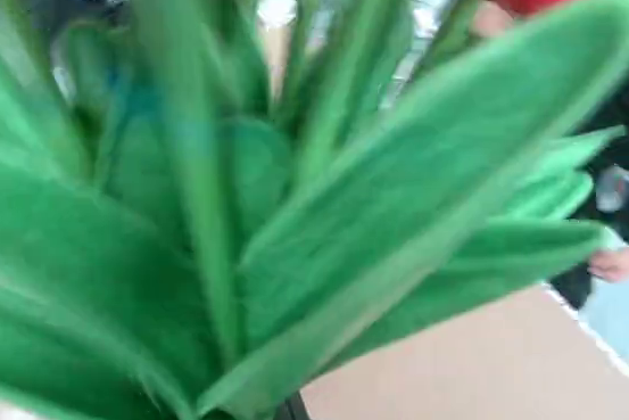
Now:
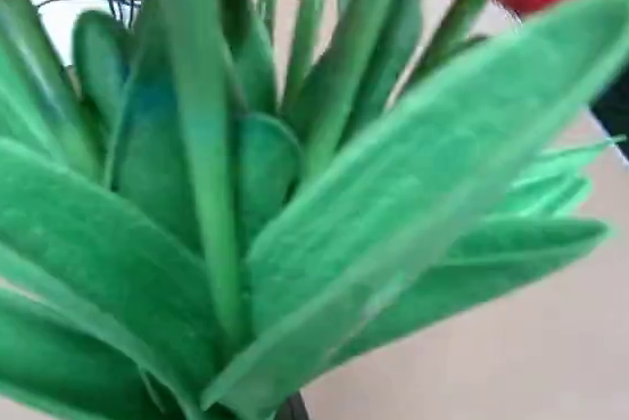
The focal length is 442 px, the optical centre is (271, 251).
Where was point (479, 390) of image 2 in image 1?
out of view
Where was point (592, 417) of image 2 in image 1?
out of view
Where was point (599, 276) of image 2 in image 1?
[513, 397]
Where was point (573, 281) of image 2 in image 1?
[487, 409]
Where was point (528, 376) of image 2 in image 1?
out of view
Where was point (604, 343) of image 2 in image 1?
out of view
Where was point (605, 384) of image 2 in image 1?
out of view
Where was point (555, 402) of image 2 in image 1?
out of view
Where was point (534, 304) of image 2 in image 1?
out of view
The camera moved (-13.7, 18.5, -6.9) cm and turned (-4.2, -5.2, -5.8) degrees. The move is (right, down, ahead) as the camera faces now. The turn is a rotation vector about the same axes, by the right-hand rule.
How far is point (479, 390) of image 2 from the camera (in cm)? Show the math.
Match in image 1: out of view, so can't triangulate
Depth by eye ≈ 69.1 cm
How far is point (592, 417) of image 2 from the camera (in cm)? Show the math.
Match in image 1: out of view, so can't triangulate
Depth by eye ≈ 71.7 cm
